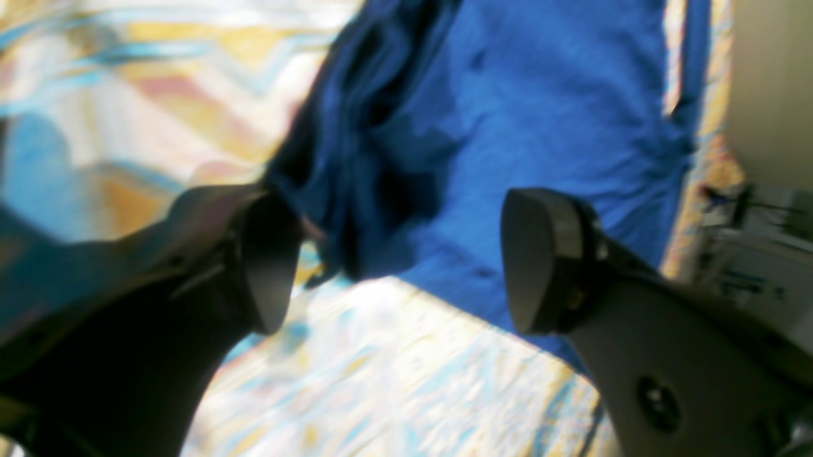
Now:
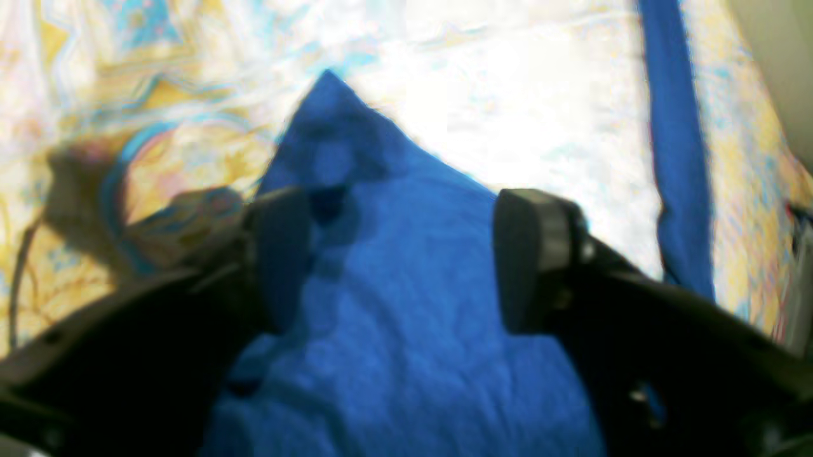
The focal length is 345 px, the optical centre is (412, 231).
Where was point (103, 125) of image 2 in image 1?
out of view
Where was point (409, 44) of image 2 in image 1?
out of view
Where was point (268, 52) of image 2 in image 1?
out of view
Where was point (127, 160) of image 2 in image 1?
out of view
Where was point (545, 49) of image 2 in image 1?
out of view
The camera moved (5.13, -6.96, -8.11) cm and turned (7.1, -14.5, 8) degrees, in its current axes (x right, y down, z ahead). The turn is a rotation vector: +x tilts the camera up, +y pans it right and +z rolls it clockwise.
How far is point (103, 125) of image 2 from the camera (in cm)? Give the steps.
In image 1: out of view, so can't triangulate
Depth ≈ 15.1 cm
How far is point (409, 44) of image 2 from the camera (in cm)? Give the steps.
In image 1: out of view, so can't triangulate
Depth ≈ 22.6 cm
